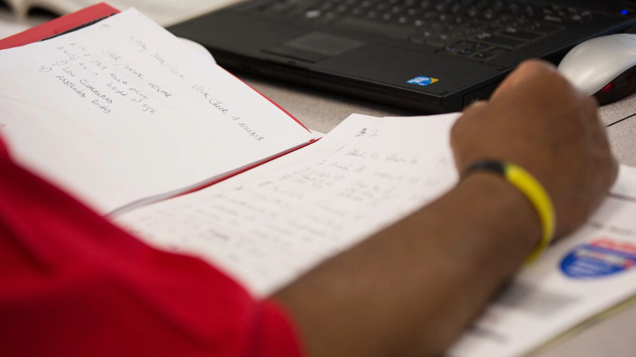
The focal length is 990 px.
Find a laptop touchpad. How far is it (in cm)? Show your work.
Location: (324, 44)
Edge pixels: (285, 42), (363, 44)
Apparent size = √((363 - 285)² + (44 - 42)²) = 78 px
Physical size ≈ 6.5 cm
Distance = focal length · physical size / apparent size = 990 · 6.5 / 78 = 82.5 cm
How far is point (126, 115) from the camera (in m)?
0.690
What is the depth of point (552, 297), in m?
0.501
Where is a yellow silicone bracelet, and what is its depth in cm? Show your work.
Location: (529, 193)
Edge pixels: (495, 160), (553, 236)
Apparent size = √((553 - 495)² + (236 - 160)²) = 96 px
Physical size ≈ 5.0 cm
Distance = focal length · physical size / apparent size = 990 · 5.0 / 96 = 51.6 cm
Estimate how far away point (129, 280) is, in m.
0.442
